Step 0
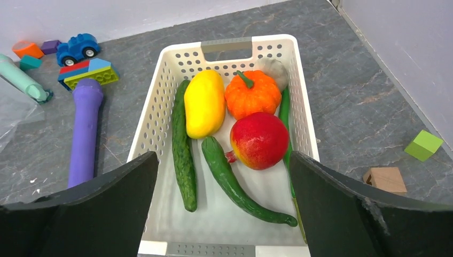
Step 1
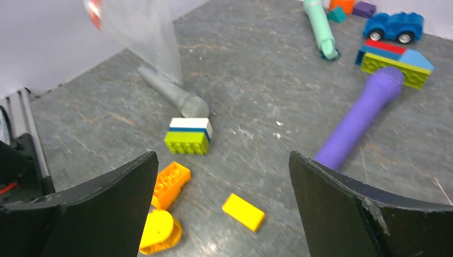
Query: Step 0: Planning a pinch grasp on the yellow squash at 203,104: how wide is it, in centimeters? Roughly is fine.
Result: 6
